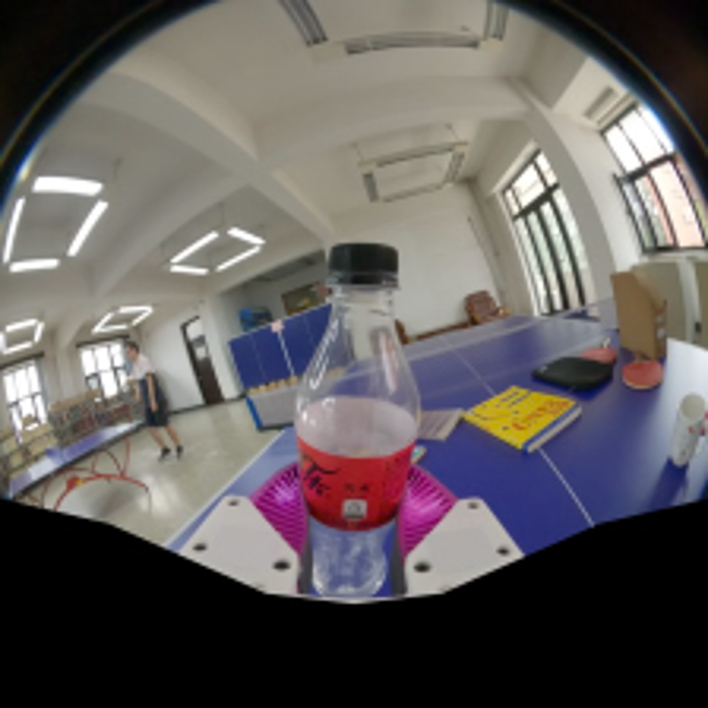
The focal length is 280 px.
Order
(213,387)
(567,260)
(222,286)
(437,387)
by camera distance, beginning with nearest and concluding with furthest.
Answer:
(437,387) → (567,260) → (222,286) → (213,387)

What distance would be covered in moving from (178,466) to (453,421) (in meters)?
4.349

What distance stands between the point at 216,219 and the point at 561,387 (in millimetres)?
5288

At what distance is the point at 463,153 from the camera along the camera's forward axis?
317.1 centimetres

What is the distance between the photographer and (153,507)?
7.120 ft

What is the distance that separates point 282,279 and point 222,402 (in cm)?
443.5

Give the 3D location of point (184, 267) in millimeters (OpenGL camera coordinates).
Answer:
(-3432, 1741, -4629)

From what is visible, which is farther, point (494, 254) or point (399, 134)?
point (494, 254)

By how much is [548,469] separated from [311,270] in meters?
8.870

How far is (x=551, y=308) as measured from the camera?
14.546 ft

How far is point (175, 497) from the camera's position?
7.891ft

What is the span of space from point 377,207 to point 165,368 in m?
8.214

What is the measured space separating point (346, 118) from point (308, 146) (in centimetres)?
52.3

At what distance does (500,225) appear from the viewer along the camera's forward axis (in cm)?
516.7

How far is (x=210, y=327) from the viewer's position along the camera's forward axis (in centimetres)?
692.8

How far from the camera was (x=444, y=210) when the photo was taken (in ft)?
18.445

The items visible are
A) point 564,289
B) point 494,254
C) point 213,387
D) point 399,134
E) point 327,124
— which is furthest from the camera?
point 213,387

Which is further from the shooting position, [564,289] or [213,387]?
[213,387]

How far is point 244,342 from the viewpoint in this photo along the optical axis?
21.995 ft

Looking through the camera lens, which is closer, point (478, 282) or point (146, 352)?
point (478, 282)

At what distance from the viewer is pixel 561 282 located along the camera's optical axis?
3.786 meters

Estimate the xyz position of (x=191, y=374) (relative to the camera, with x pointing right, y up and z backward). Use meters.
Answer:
(-5.156, -0.676, -7.632)

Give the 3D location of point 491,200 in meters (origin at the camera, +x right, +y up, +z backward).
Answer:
(3.157, 3.513, -5.075)
